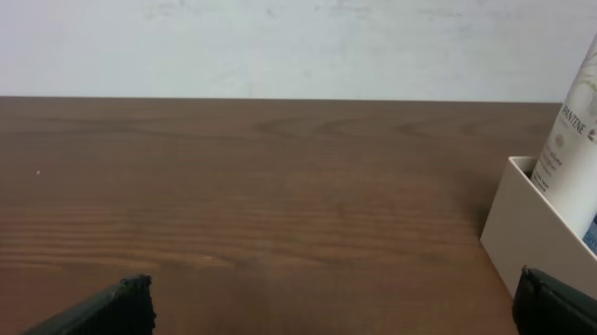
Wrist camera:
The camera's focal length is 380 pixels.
Aligning the TCP with the container at (540, 232) requires a shift to the right.
Compared with the fingertips, the tube at (595, 110) sits off to the side by 16.4 cm right.
Measured along the approach axis, the fingertips are short of the container at (540, 232) by 14.1 cm.
